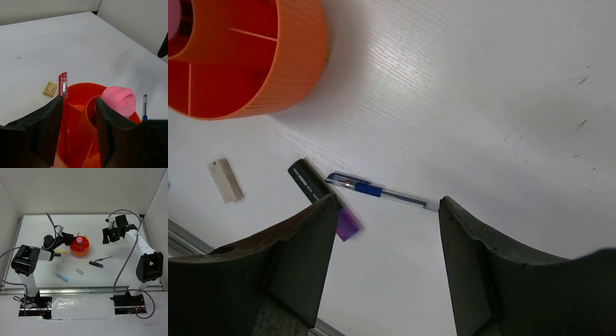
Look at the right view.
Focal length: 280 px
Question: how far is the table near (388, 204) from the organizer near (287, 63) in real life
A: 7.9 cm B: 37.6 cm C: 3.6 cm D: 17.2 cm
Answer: D

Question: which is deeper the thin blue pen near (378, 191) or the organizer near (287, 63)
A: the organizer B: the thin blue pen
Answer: B

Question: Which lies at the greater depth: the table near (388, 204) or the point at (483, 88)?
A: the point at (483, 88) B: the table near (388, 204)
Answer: B

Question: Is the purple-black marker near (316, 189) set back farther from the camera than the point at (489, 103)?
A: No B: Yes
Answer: B

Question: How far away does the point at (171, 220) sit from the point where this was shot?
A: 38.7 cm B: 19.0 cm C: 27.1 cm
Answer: A

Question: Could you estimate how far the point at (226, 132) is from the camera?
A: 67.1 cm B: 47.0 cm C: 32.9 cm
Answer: C

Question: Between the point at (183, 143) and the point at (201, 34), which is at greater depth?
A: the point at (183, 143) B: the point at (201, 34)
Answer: A

